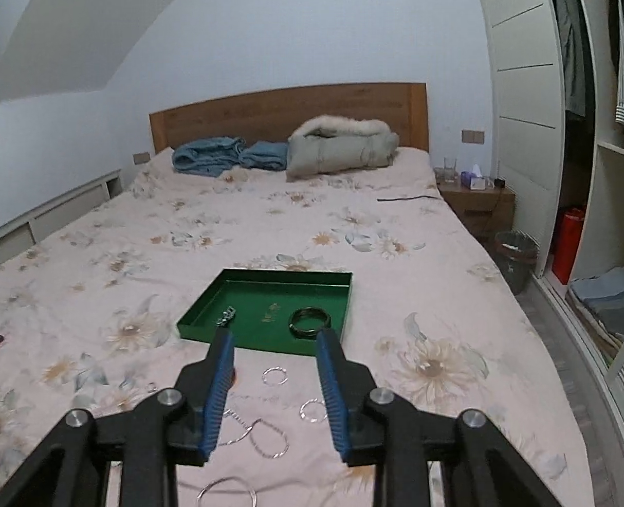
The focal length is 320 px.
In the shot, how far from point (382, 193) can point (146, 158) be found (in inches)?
72.15

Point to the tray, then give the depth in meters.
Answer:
[197,318], 0.597 meters

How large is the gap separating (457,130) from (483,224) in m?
0.630

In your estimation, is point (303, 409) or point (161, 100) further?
point (161, 100)

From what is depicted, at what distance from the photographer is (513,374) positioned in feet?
1.301

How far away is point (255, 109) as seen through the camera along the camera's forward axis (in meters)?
1.821

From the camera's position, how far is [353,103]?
1728 mm

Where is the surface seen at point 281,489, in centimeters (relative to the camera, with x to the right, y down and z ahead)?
(-2.7, 27.4, 29.2)

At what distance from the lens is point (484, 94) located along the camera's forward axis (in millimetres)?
1604

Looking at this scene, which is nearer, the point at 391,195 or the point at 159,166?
the point at 391,195

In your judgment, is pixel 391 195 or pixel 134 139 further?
pixel 134 139

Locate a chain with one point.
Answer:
(261, 436)

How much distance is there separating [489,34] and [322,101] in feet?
3.995

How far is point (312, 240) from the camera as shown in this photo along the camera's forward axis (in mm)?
890

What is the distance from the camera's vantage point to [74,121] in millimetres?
1643

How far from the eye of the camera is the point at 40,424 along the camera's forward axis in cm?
31.0

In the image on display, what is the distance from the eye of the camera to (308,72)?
67.40 inches

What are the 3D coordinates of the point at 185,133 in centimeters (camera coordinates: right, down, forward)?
(-85.9, -83.3, 194.8)

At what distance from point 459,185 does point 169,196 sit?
1.601 metres
